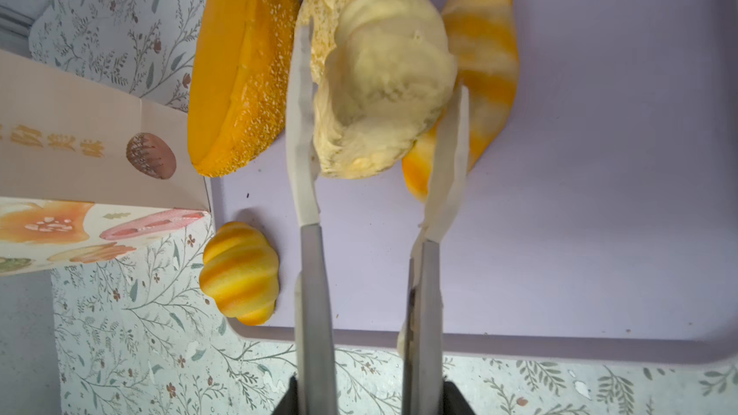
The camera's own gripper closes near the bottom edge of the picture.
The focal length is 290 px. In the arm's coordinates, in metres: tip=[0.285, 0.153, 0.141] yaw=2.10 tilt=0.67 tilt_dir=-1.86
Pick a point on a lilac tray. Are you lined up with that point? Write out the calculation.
Lilac tray: at (610, 246)
Going straight down, the gripper lands at: (371, 398)
Gap right in the image ≈ 0.088 m
Gap up in the image ≈ 0.043 m
Image right, in the arm's axes = (cos(yaw), sin(yaw)) = (cos(2.10), sin(2.10)) = (-0.505, 0.863)
Image up, in the arm's axes = (-sin(yaw), cos(yaw)) = (-0.863, -0.505)
Move = gap right × image right + gap up × image up = 0.088 × (-0.505, 0.863) + 0.043 × (-0.863, -0.505) = (-0.082, 0.054) m
New position = tip + move = (0.285, 0.153) + (-0.082, 0.054) = (0.203, 0.207) m
Length of the move = √((-0.082)² + 0.054²) = 0.098 m
Lined up (within 0.02 m)? 0.098 ≥ 0.02, so no
